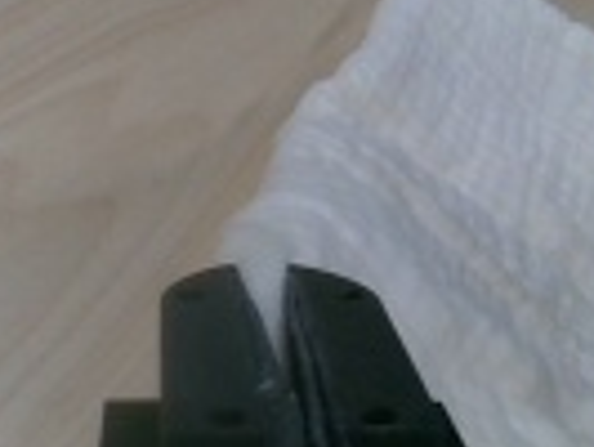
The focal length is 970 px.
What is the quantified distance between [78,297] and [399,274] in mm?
76

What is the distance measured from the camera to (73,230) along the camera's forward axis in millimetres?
208

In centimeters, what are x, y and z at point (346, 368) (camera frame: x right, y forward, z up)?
(0.4, 8.4, -1.3)

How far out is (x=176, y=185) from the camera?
22.9 cm

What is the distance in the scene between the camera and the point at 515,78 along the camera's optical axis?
31.1 centimetres

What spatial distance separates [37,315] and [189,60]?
91 millimetres

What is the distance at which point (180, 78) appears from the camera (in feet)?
0.82

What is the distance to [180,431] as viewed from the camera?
0.245ft

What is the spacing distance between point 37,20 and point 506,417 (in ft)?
0.48

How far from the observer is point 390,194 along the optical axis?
25.1 cm

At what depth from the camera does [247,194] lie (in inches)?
9.39

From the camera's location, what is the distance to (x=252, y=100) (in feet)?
0.85

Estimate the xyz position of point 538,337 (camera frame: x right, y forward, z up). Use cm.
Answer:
(5.8, 24.5, -2.8)

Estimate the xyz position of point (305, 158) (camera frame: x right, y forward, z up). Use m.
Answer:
(0.001, 0.248, 0.016)

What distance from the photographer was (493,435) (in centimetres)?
21.9
